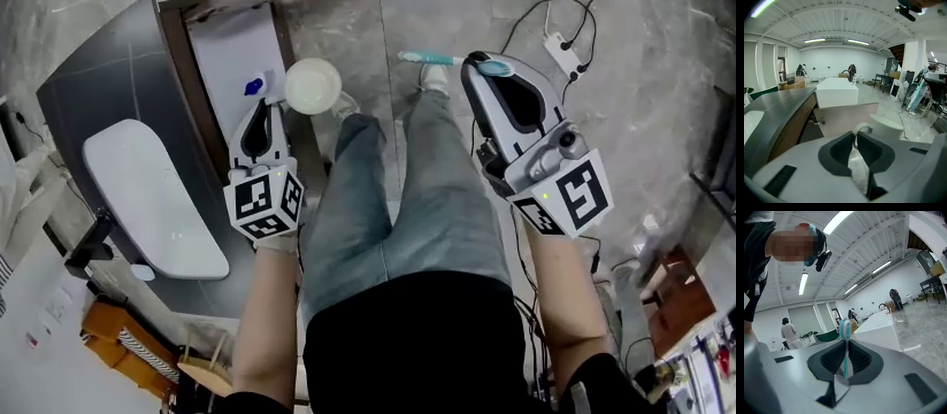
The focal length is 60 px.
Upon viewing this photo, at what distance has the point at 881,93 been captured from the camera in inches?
96.69

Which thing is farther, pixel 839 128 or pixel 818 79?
pixel 818 79

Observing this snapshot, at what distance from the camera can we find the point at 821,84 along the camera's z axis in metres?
1.155

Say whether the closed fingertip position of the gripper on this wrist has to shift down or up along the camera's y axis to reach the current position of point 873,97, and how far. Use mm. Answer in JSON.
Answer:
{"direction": "up", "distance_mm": 216}

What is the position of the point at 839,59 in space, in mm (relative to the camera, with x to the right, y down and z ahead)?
(-483, -3014, 3836)

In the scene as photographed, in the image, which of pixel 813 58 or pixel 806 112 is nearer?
pixel 806 112

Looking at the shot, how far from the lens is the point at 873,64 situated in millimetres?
3997

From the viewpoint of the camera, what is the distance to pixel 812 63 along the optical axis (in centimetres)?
380.4

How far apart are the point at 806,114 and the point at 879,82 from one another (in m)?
3.735

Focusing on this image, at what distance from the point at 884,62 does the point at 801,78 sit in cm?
586.4

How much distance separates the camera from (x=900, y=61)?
2.311 metres

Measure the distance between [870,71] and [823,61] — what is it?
3.717 m

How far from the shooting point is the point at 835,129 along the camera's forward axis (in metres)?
0.355

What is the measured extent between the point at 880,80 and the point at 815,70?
5323mm

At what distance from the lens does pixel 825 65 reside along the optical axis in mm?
3971

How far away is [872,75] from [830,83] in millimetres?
4428

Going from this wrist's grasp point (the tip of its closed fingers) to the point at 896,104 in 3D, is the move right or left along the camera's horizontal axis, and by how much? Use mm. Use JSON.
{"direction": "right", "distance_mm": 1702}

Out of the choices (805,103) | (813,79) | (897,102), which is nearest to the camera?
(805,103)

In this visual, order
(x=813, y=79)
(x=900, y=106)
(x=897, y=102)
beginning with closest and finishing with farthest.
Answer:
1. (x=900, y=106)
2. (x=897, y=102)
3. (x=813, y=79)

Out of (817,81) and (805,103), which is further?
(817,81)

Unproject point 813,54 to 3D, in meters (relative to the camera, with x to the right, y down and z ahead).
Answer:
(-2.406, -3.370, 3.497)

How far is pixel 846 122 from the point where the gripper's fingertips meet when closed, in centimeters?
24.4

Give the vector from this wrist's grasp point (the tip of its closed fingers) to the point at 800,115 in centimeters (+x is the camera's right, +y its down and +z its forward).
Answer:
(-14.9, -1.7, 4.0)

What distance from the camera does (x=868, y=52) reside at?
3.581m

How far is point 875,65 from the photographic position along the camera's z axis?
4.020 metres

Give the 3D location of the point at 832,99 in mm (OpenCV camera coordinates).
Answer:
(-218, -29, 979)

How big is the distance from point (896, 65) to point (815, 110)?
13.601ft
